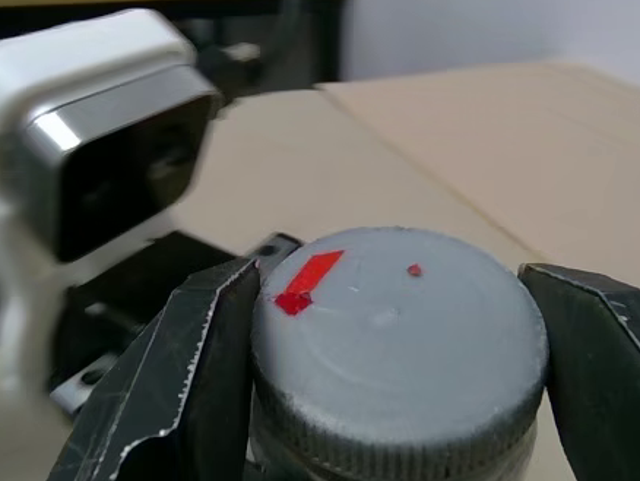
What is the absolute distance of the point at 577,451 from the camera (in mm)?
81

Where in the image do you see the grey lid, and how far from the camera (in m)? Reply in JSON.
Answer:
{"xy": [390, 344], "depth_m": 0.088}

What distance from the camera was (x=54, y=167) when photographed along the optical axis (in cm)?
11.2

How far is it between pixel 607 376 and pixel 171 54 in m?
0.111

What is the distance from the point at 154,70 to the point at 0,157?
3.7cm

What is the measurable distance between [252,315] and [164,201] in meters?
0.064

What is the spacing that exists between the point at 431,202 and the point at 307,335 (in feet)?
1.214

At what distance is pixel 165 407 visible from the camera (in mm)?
62

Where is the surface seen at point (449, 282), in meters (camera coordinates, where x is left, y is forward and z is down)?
(-0.021, 0.095, 0.007)

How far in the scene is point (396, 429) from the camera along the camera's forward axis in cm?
7.6

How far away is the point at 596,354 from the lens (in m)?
0.075

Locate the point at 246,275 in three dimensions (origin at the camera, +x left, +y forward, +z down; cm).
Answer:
(1.2, 9.2, 0.6)

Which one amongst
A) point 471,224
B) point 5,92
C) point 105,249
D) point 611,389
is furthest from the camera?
point 471,224

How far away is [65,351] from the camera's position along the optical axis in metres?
0.152

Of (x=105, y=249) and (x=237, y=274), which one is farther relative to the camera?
(x=105, y=249)

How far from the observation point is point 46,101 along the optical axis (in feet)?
0.374

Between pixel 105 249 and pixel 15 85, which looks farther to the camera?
pixel 105 249

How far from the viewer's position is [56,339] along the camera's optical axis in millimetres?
152
